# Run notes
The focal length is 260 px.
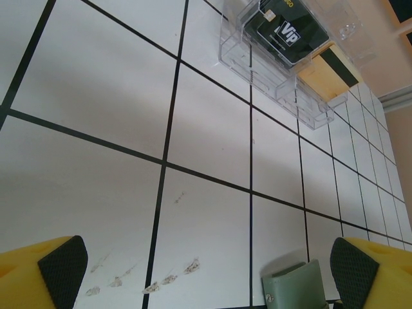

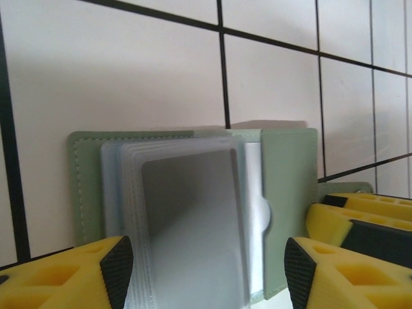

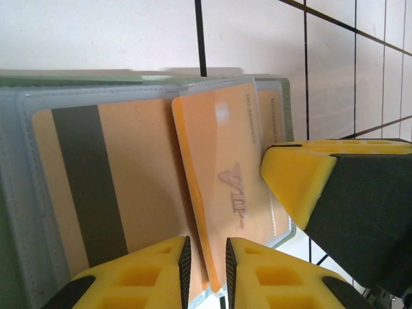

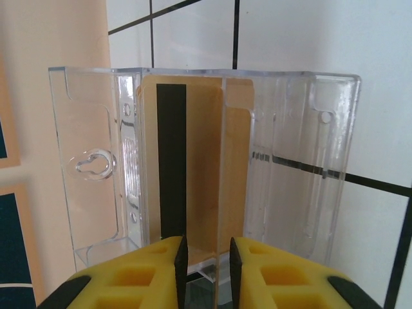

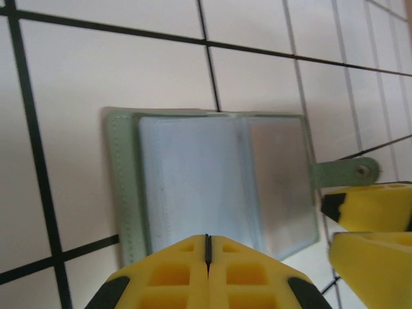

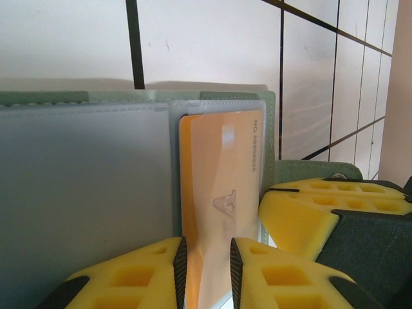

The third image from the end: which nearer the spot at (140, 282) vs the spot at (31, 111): The spot at (140, 282).
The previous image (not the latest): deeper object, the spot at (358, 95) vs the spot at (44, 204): The spot at (358, 95).
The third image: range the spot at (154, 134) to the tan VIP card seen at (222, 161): 3.5 centimeters.
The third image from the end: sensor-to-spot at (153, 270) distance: 7.0 centimeters.
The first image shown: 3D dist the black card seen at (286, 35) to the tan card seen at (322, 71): 7.7 centimeters.
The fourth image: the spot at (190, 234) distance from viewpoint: 11.8 centimeters.
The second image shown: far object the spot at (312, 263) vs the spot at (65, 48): The spot at (65, 48).
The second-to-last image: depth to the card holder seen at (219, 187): 14.6 centimeters.
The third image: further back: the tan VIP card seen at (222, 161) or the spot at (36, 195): The tan VIP card seen at (222, 161).
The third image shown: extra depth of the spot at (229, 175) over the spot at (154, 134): 2.5 centimeters.
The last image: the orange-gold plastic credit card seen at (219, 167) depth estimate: 10.5 centimeters.
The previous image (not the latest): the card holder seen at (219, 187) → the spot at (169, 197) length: 3.2 centimeters.
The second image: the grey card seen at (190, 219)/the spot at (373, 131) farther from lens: The spot at (373, 131).
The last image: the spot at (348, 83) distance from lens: 25.7 centimeters.
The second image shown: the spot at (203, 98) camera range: 13.4 centimeters.
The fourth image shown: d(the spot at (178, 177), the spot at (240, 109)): 4.1 centimeters.
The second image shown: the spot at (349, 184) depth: 22.6 centimeters.
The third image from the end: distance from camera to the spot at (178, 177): 10.9 centimeters.
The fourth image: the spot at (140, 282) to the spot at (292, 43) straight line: 12.5 centimeters.
